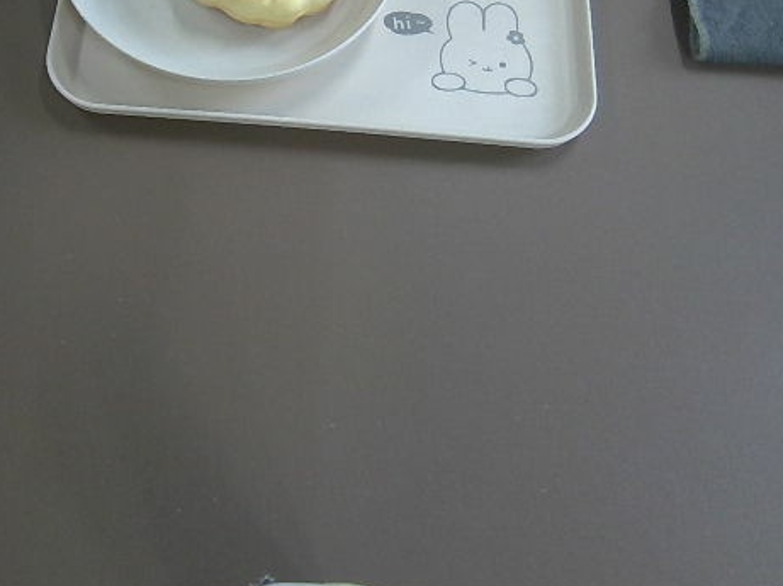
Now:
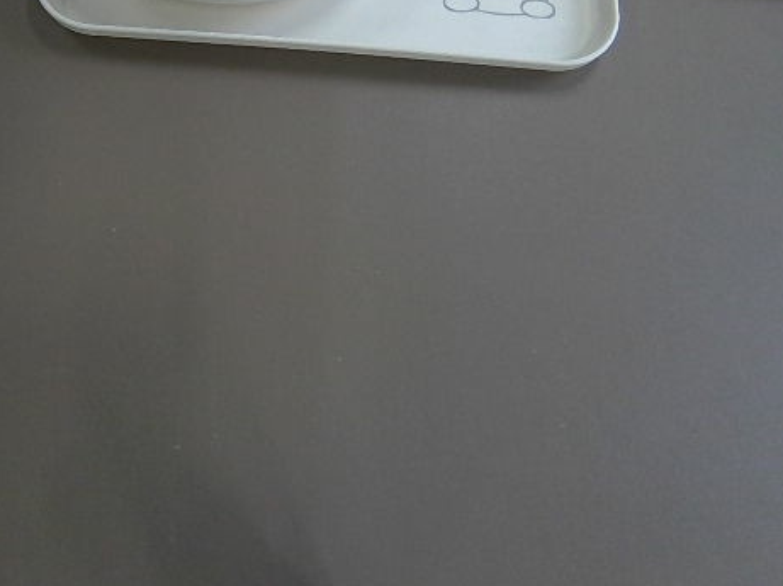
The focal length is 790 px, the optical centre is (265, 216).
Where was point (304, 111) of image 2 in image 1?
[301, 186]
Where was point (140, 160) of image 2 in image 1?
[145, 234]
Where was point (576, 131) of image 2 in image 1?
[558, 206]
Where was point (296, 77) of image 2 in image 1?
[293, 153]
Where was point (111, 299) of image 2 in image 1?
[118, 369]
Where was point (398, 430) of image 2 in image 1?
[389, 495]
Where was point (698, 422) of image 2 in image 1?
[674, 487]
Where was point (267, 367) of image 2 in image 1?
[266, 434]
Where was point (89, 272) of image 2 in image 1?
[97, 342]
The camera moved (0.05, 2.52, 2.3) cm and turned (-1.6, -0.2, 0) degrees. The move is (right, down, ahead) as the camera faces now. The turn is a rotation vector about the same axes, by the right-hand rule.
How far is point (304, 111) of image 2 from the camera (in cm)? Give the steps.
Same point in image 1: (301, 186)
Lens distortion: small
Without the rotation = (301, 186) rotated by (1.6, 0.2, 0) degrees = (304, 164)
Shift in y = 164 − 111 = 53 px
Pixels from centre = 164 − 216 = -52 px
Depth = (focal length × move down − pixels from centre × move ahead) / shift = (790 × 2.52 − (-52) × 2.3) / 53 = (1990.8 − (-119.6)) / 53 = 2110.4 / 53 = 39.8 cm
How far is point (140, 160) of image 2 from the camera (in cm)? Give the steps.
Same point in image 1: (145, 234)
Lens distortion: small
Without the rotation = (145, 234) rotated by (1.6, 0.2, 0) degrees = (148, 212)
Shift in y = 212 − 160 = 52 px
Pixels from centre = 212 − 216 = -4 px
Depth = (focal length × move down − pixels from centre × move ahead) / shift = (790 × 2.52 − (-4) × 2.3) / 52 = (1990.8 − (-9.2)) / 52 = 2000 / 52 = 38.5 cm
